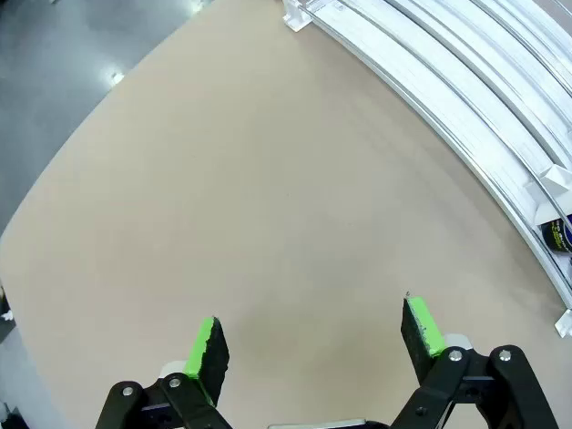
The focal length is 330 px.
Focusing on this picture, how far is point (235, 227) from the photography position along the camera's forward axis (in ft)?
0.857

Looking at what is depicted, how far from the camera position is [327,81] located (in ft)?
0.856

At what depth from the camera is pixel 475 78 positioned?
230mm

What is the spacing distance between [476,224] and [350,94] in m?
0.145

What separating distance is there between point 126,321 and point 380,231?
0.238 m

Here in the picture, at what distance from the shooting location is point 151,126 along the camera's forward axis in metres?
0.290

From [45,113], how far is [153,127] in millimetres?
1841

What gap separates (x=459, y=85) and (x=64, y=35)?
7.778 feet

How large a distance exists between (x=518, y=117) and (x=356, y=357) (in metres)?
0.237

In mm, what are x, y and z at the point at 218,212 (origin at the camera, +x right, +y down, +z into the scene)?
(-55, -2, 265)

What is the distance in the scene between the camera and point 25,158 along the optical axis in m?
1.500

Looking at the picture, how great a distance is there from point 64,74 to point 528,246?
217.9cm

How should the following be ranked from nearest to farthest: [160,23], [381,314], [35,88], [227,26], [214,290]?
[381,314] → [214,290] → [227,26] → [160,23] → [35,88]

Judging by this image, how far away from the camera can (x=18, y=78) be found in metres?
1.664

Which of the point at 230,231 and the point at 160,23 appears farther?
the point at 160,23

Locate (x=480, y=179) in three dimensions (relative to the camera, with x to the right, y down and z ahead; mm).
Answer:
(149, -27, 223)

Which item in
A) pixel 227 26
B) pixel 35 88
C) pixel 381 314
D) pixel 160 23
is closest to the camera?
pixel 381 314

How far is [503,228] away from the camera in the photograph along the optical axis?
0.219 metres

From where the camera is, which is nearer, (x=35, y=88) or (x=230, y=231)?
(x=230, y=231)

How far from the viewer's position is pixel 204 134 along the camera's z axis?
27.7cm

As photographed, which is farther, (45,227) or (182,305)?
(45,227)

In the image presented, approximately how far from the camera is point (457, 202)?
0.229m

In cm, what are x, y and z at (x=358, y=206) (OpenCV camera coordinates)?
(5.4, -0.6, 24.4)
